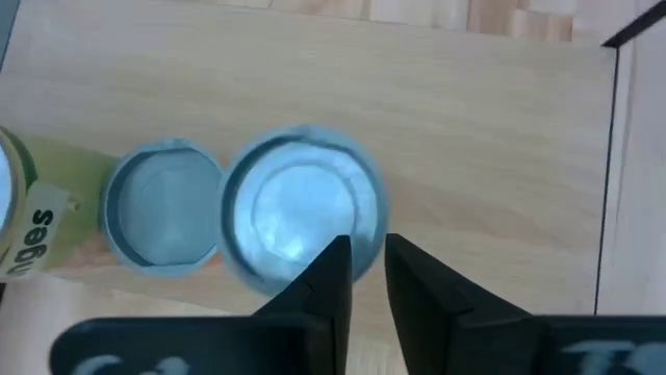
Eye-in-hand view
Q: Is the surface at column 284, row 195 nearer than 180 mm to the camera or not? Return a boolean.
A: True
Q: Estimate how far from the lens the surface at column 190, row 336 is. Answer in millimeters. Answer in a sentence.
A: From the lens, the surface at column 190, row 336 is about 36 mm away.
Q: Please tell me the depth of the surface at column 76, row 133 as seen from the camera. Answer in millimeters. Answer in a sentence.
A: In camera coordinates, the surface at column 76, row 133 has a depth of 222 mm.
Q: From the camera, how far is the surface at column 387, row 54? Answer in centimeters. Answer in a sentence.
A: The surface at column 387, row 54 sits 21.1 cm from the camera.
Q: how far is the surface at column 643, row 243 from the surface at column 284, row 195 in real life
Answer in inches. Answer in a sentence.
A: The surface at column 284, row 195 and the surface at column 643, row 243 are 10.1 in apart.
